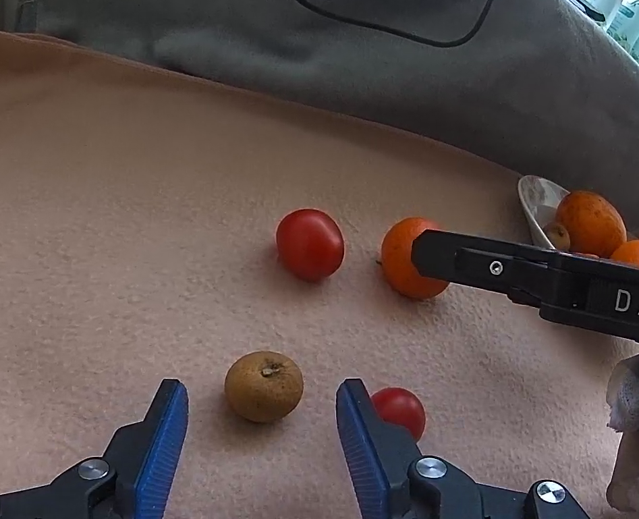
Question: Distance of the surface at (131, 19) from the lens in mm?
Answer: 245 mm

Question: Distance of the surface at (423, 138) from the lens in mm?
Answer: 323 mm

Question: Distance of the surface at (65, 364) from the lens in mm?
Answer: 120 mm

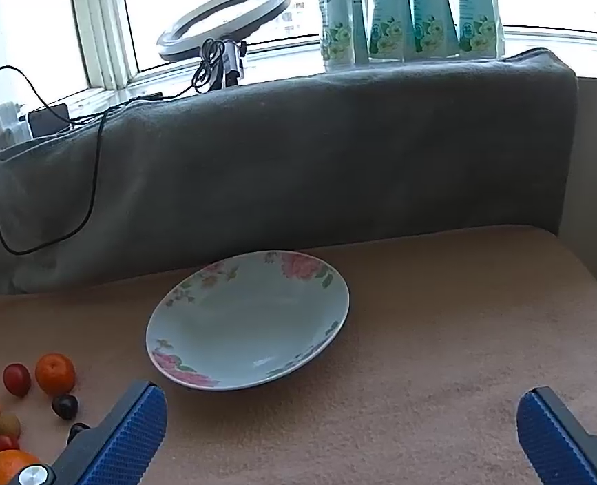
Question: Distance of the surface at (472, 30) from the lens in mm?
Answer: 487 mm

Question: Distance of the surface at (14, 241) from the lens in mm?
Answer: 450 mm

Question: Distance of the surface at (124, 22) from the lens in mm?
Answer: 1031 mm

